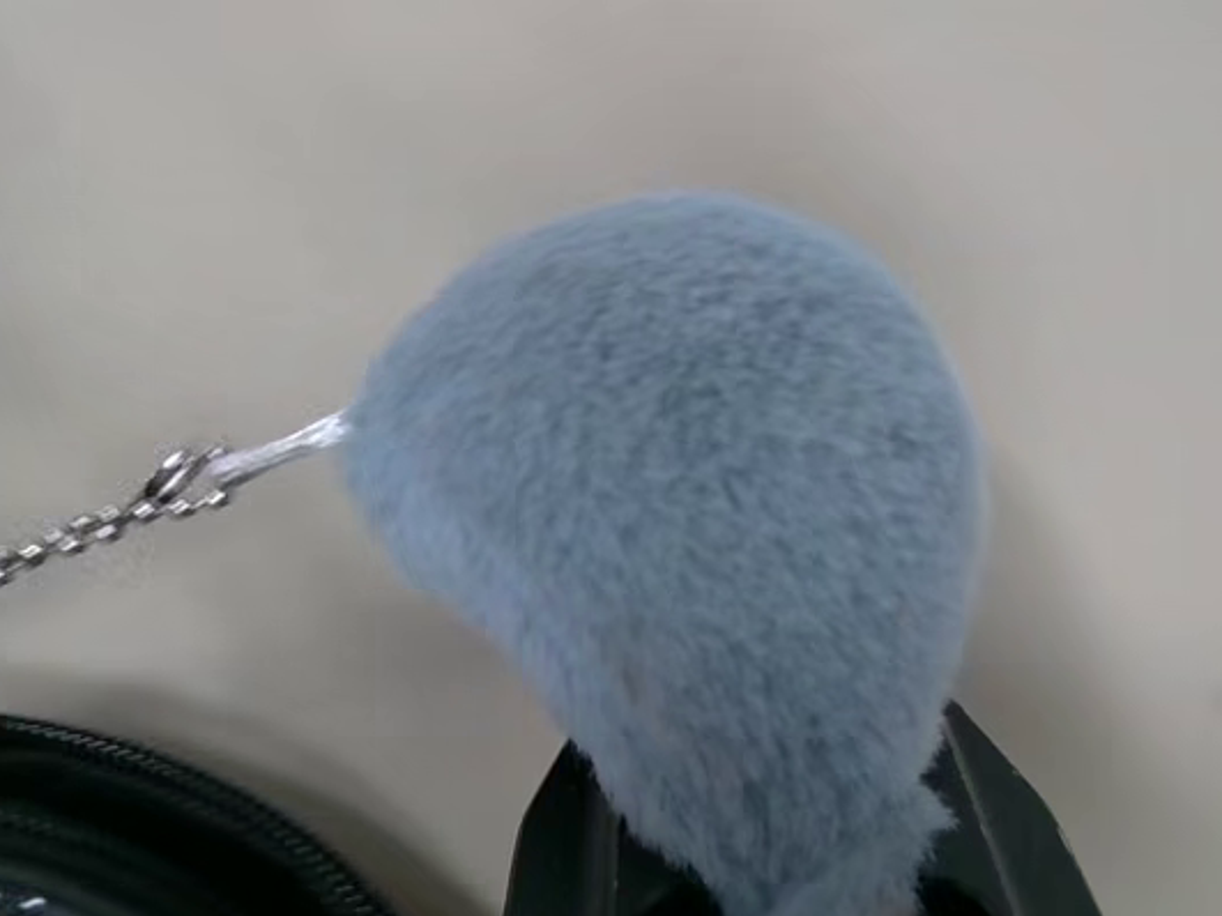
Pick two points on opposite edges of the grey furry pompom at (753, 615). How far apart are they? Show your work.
Physical span ≈ 6.3 cm
Endpoints: (539, 228), (917, 911)
Span in the image = √((917 − 539)² + (911 − 228)²) = 781 px
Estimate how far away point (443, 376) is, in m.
0.073
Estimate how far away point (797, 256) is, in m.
0.075
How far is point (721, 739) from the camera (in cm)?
6.1
